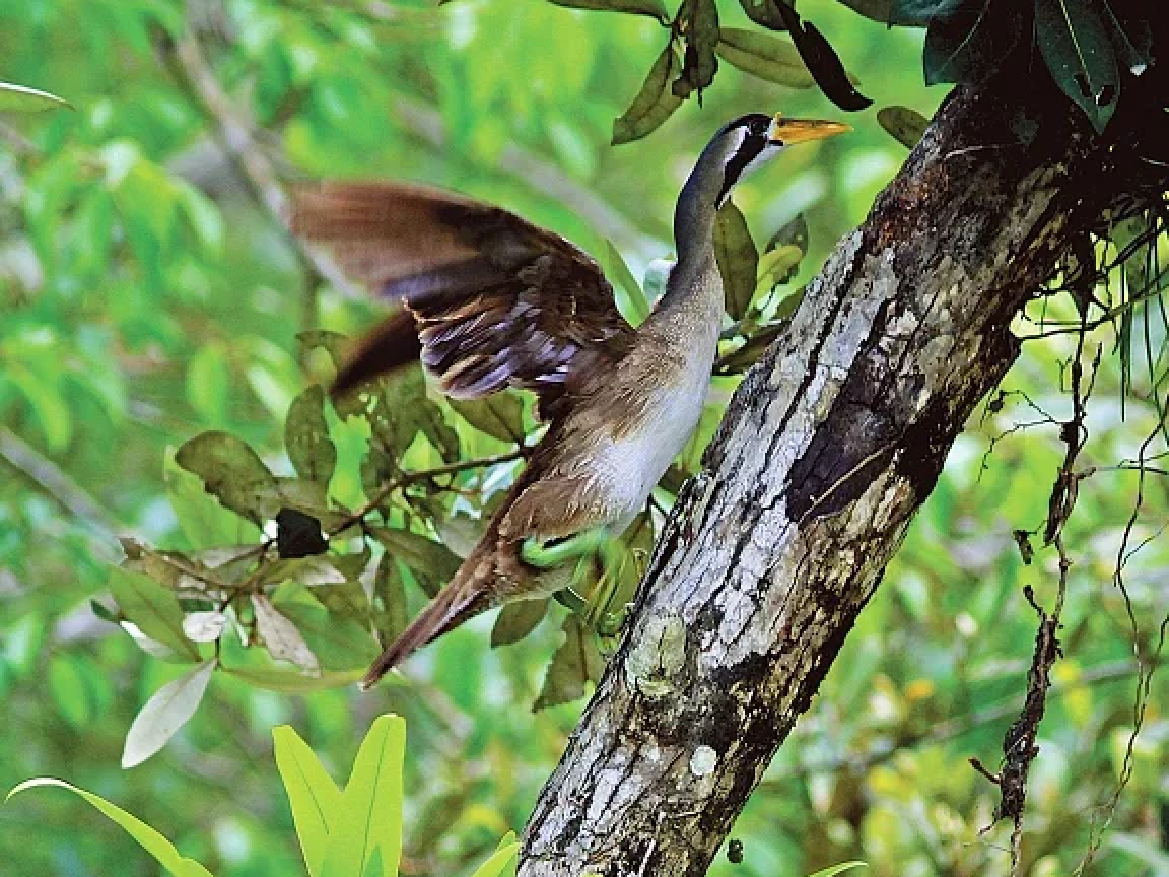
> Is the green leaf at (x=1076, y=45) in front of pixel (x=327, y=595), as seen from the camera? True or false?
True.
> Can you tell how much farther the camera is from pixel (x=751, y=303) than from the sunlit leaf at (x=307, y=796), in m? No need to be exact. Leave out the unit.
0.4
> How far would I have to move to get from the sunlit leaf at (x=307, y=796) to pixel (x=327, y=595) in a straight line, in m? No need to be exact. Leave out the unit.
0.5
> Can you tell how far the finfoot bird is from the camera, in m? No need to be exact. Leave out the unit.
1.8
> What's the range from the camera to pixel (x=780, y=677), in m? No need to be exact. Leave out the unit.
1.6
> Is distance camera to pixel (x=950, y=21) smaller than 2.1 m? True or false?
True.
